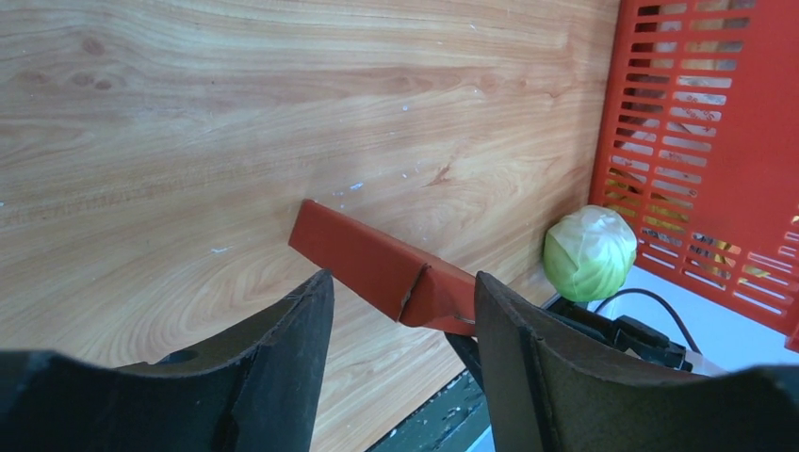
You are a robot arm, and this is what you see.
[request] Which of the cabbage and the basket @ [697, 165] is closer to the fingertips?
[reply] The cabbage.
